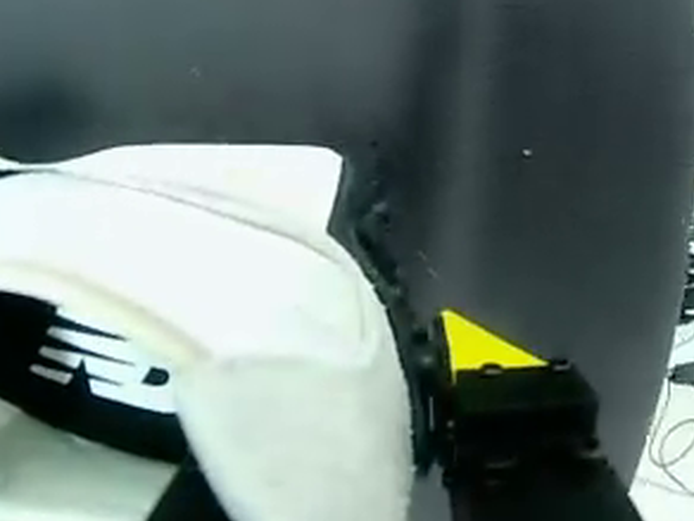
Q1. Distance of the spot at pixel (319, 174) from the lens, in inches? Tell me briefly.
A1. From the viewpoint of this photo, the spot at pixel (319, 174) is 4.8 inches away.

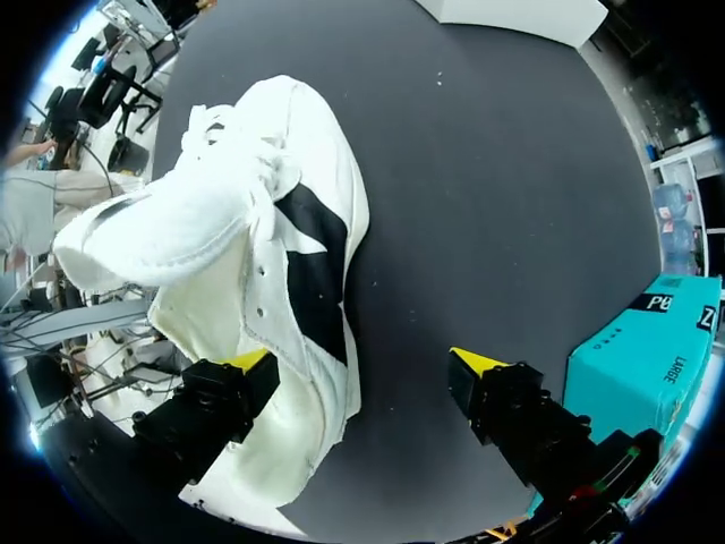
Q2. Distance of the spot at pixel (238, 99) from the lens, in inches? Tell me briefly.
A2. From the viewpoint of this photo, the spot at pixel (238, 99) is 7.4 inches away.

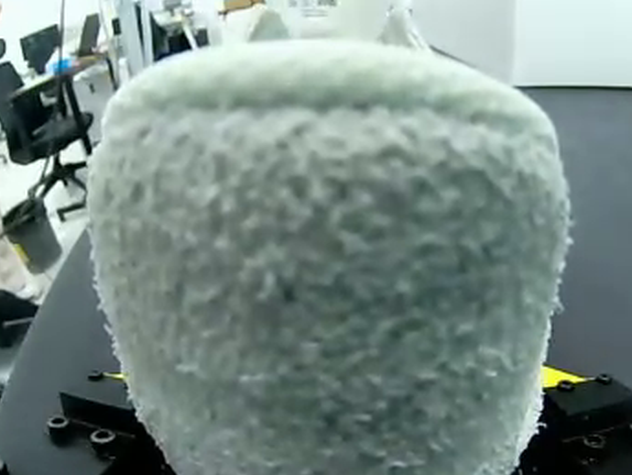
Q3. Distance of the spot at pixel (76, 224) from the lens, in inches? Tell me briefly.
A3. From the viewpoint of this photo, the spot at pixel (76, 224) is 69.7 inches away.

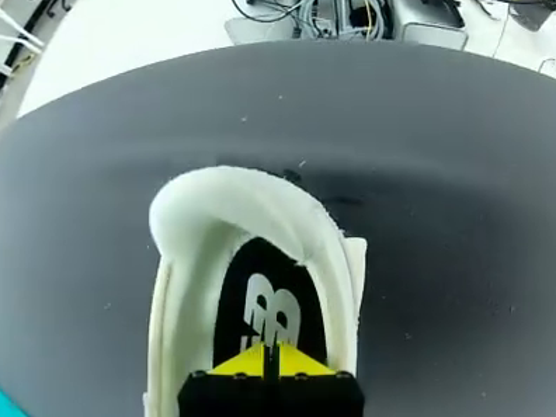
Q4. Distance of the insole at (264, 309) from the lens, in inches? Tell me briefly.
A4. From the viewpoint of this photo, the insole at (264, 309) is 5.0 inches away.

